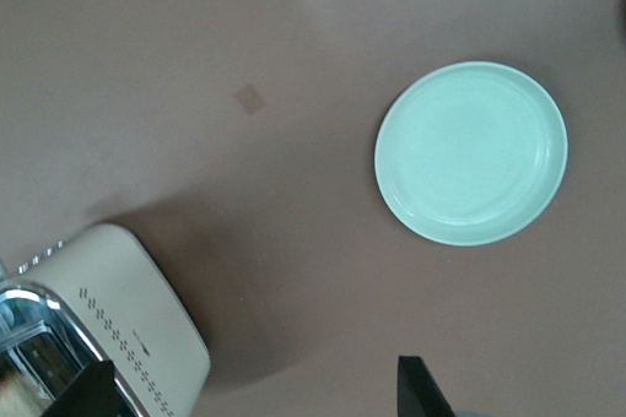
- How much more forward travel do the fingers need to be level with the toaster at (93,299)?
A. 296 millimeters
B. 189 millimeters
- A. 296 millimeters
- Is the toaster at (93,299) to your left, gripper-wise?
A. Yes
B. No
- A. Yes
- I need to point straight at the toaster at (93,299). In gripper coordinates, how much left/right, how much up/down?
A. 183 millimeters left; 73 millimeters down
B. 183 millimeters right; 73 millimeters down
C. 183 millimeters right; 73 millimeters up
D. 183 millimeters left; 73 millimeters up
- A. 183 millimeters left; 73 millimeters down
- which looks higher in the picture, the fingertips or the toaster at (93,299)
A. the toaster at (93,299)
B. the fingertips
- A. the toaster at (93,299)
